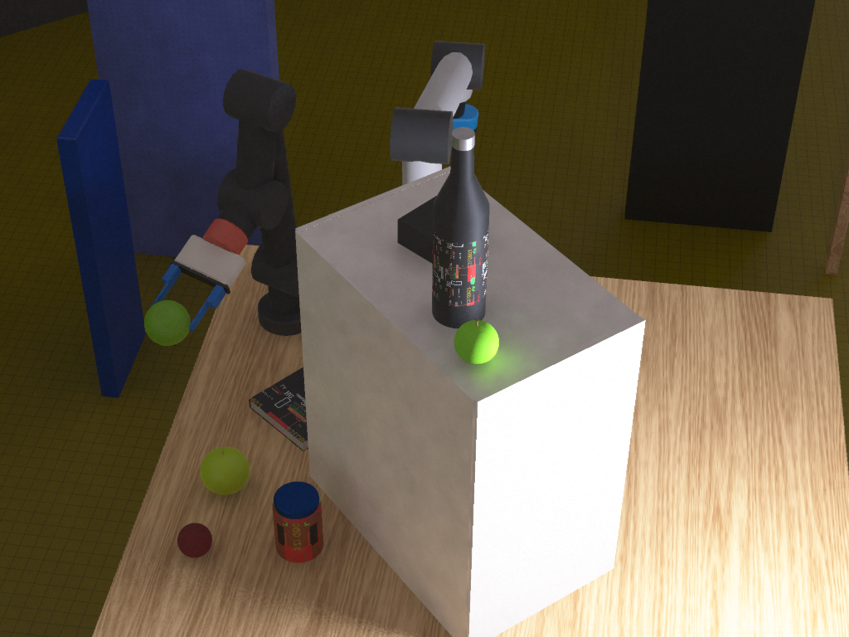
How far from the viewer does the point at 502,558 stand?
2.32 meters

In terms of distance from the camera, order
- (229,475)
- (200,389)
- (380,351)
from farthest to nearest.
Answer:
1. (200,389)
2. (229,475)
3. (380,351)

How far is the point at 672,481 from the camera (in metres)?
2.69

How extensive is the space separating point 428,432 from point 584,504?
0.31 meters

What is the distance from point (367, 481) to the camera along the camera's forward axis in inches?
97.93

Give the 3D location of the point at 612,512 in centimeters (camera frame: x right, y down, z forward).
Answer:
(29.4, 30.3, 244.1)

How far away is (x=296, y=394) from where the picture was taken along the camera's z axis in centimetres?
282.3

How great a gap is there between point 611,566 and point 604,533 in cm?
9.7

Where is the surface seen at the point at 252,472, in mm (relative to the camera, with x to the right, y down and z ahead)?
(-299, 267, 2704)

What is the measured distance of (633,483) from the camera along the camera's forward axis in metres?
2.69

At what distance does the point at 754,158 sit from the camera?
15.042 ft

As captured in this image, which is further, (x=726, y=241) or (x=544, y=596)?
(x=726, y=241)

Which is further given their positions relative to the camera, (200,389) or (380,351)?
(200,389)

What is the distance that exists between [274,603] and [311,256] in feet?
1.87

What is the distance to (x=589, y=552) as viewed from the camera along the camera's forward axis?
2470 millimetres

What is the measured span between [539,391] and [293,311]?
0.93 metres

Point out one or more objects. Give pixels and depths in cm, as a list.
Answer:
- bottle [460,239]: 208.2 cm
- ball [194,540]: 251.9 cm

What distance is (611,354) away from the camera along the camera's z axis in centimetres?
219.6
